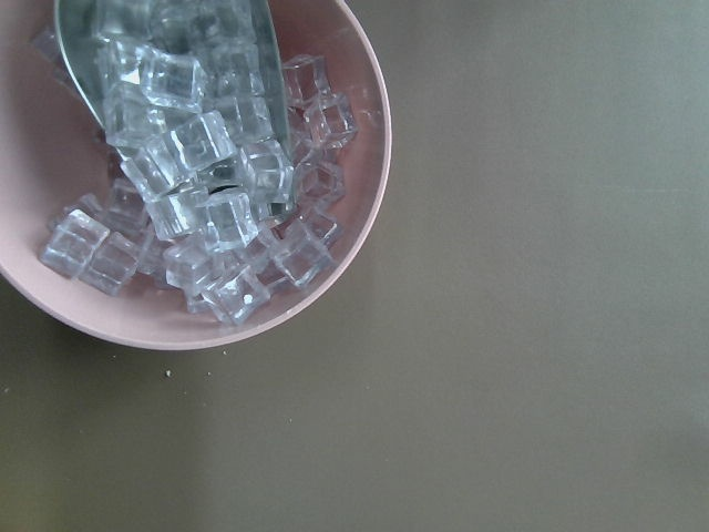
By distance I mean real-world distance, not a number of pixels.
What's the as-the-crow-flies distance from the point at <528, 26> to the point at <582, 503>? Reply in plain English.
The real-world distance between the point at <528, 26> and the point at <582, 503> is approximately 13.1 inches.
If I drew a straight line from the point at <102, 165> to the point at <339, 318>, how long would it be? Reply in plain English.
Going straight from the point at <102, 165> to the point at <339, 318> covers 6.8 inches.
The point at <168, 239> is how far from the point at <674, 27>? Reply in plain English.
The 3D distance between the point at <674, 27> and the point at <168, 239> comes to 14.6 inches.
Which is at a greater distance from the camera, the point at <168, 239> or the point at <102, 165>? Reply in plain English.
Of the point at <168, 239> and the point at <102, 165>, the more remote from the camera is the point at <102, 165>.
The point at <582, 503>: less than 6.9 inches from camera?
nope
What distance separates the point at <528, 26> from the camera? Reply in plain English.
The camera sees the point at <528, 26> at a depth of 13.8 inches.
please estimate depth for the point at <674, 27>
Reply in plain English.
Along the camera's viewing axis, the point at <674, 27> is 14.3 inches out.
